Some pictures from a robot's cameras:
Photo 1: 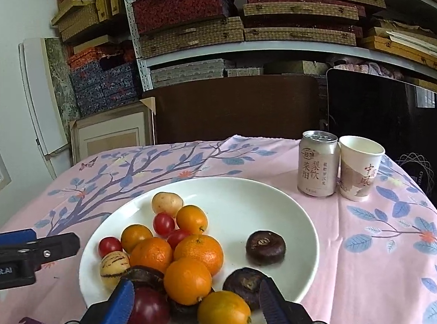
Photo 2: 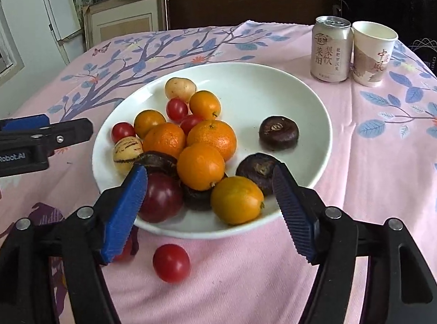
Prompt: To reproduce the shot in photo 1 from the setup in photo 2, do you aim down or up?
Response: up

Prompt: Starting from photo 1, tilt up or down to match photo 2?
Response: down

